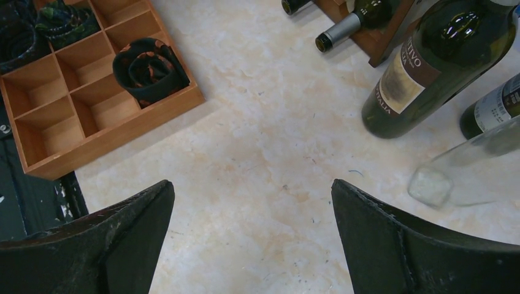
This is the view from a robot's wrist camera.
Query: Which direction of camera yaw, right or left, would take the green wine bottle at (x=497, y=107) farther from the middle of the image?
Result: Left.
Query: Starting from the middle of the photo, should the arm slide left or right to touch the wooden compartment tray at (x=65, y=85)?
Result: Left.
Query: Swiping the green wine bottle at (x=497, y=107) away from the gripper: right or left, from the camera's view?
Result: Right.
